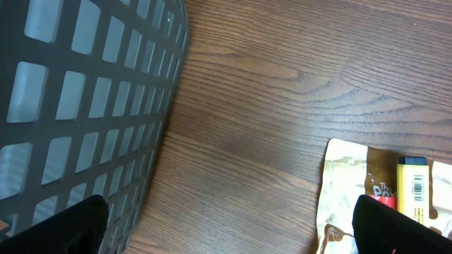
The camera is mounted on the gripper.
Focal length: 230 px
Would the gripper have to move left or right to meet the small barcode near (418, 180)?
Right
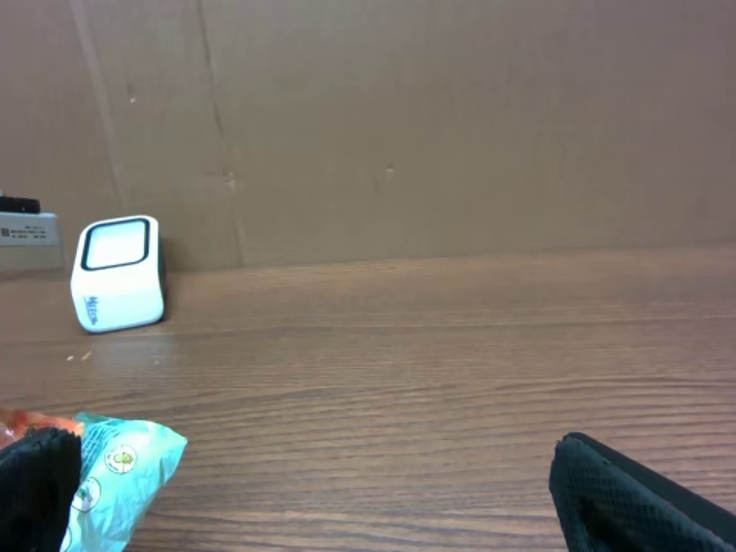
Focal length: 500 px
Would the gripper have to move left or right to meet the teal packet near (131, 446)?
Left
